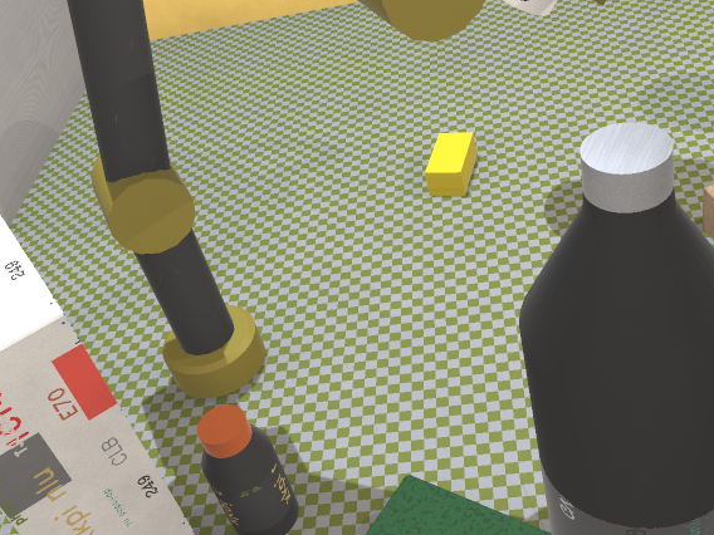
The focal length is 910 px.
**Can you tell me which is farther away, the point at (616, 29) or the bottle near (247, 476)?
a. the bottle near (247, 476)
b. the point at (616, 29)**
b. the point at (616, 29)

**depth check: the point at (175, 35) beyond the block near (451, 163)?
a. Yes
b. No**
a. Yes

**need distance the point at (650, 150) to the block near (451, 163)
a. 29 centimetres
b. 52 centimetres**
b. 52 centimetres

